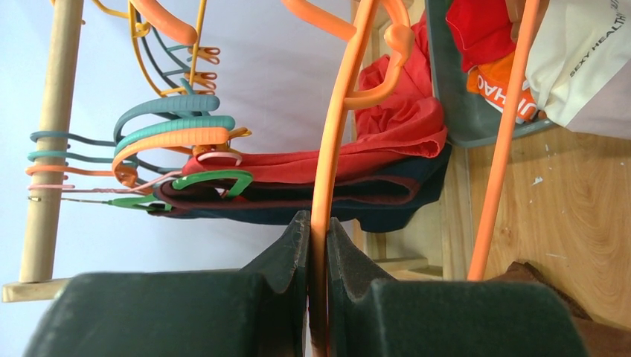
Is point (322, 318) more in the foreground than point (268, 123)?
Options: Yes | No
Yes
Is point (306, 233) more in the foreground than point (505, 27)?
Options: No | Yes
Yes
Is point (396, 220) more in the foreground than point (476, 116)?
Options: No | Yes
No
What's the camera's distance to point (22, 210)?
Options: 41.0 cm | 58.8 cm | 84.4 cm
58.8 cm
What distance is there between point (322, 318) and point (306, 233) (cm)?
2.9 cm.
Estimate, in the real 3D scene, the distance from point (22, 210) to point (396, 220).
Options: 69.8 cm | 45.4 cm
69.8 cm
